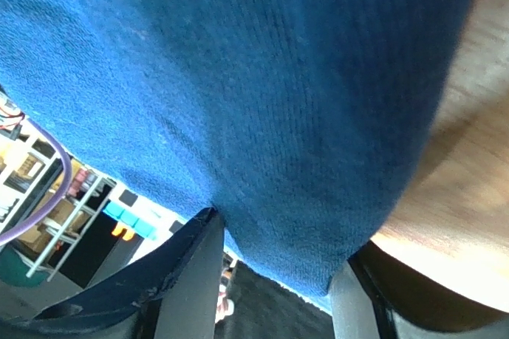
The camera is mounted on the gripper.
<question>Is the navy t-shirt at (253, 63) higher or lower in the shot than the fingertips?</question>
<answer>higher</answer>
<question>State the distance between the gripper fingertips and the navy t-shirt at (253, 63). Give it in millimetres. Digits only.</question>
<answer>85</answer>
